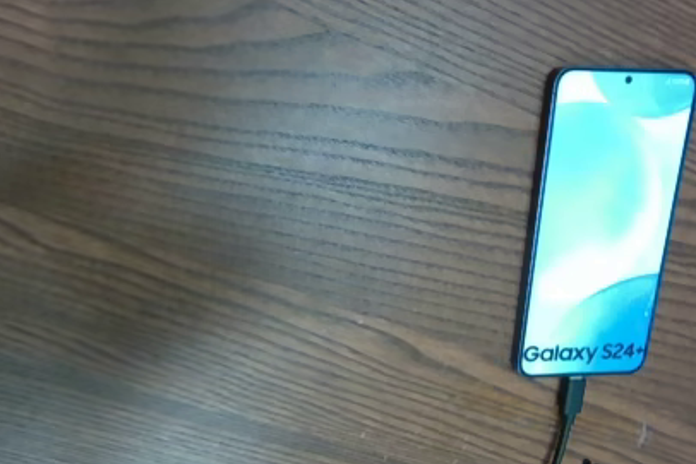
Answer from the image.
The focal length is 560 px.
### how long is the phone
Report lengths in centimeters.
15.6

